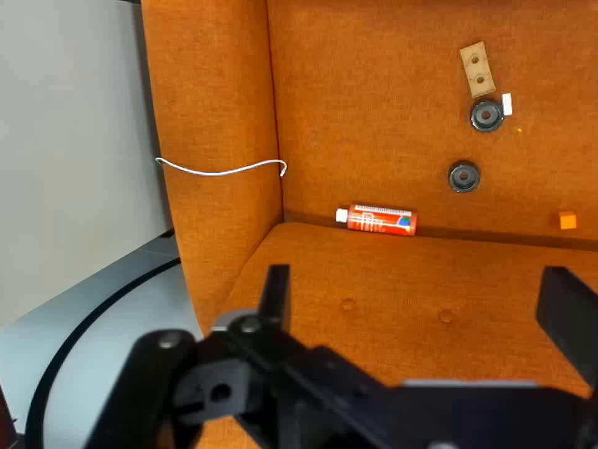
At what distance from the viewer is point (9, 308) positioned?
71.3 cm

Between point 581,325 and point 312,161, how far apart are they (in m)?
0.871

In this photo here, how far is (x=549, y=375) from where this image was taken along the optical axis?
627mm

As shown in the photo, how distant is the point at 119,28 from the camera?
2.744 ft

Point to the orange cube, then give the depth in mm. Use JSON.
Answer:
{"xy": [568, 219], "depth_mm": 849}

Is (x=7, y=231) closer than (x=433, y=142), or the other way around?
(x=7, y=231)

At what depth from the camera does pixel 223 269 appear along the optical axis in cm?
98.4

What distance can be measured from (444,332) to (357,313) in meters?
0.145

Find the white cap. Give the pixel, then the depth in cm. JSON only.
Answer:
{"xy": [341, 215], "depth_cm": 98.4}

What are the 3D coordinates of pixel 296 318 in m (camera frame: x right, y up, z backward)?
(-0.004, -0.160, -0.778)

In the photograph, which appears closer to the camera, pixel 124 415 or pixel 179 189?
pixel 124 415

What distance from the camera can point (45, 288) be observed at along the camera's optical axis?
2.517 feet

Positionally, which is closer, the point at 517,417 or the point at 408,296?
the point at 517,417

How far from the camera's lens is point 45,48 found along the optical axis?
2.345ft

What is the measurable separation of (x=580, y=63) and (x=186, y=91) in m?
0.704

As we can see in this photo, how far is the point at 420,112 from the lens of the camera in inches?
34.59

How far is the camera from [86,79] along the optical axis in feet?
2.582

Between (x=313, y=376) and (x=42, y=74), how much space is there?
0.779 m

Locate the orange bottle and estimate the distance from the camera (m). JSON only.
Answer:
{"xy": [380, 219], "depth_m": 0.947}

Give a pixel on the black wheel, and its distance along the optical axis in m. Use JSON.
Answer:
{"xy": [464, 176], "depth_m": 0.882}

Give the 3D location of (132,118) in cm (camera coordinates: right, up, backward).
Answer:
(-31.2, 19.9, -89.0)
